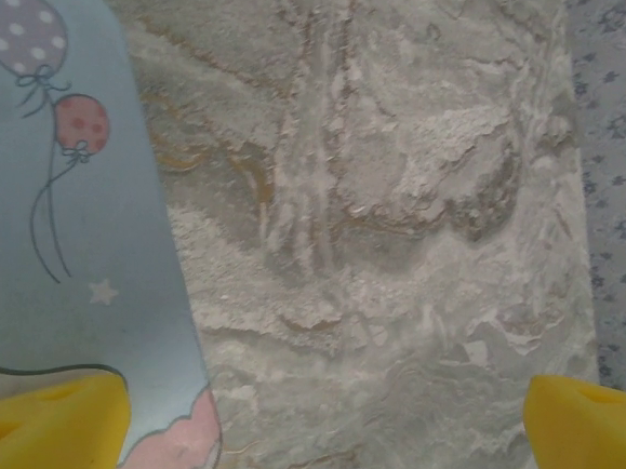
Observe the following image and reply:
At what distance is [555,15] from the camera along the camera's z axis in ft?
1.327

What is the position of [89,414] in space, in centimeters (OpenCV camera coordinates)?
(-4.3, 3.5, 8.0)

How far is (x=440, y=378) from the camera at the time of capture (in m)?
0.290

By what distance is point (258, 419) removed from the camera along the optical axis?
0.688 ft

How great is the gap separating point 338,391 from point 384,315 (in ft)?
0.178

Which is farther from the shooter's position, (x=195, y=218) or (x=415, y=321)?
(x=415, y=321)

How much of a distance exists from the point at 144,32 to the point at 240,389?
165mm

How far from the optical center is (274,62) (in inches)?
8.51

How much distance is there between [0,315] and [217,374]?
11.5 cm

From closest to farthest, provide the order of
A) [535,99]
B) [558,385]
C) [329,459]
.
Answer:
[558,385]
[329,459]
[535,99]

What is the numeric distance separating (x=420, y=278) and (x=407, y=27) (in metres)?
0.163

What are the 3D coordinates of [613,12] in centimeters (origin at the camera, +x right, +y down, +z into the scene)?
(30.5, -22.5, 43.0)

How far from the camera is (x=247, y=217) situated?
0.207 m

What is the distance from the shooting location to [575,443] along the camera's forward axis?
2.96 inches

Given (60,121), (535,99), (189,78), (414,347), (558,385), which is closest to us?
(558,385)

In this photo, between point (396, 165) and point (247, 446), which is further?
point (396, 165)

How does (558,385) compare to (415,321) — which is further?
(415,321)

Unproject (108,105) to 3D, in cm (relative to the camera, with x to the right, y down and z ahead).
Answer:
(-5.4, -3.4, 11.1)

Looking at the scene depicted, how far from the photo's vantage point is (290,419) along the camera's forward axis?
22.1cm

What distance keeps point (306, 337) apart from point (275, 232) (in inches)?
2.36

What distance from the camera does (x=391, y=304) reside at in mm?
267

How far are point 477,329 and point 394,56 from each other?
0.203 meters

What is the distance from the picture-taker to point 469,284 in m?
0.312
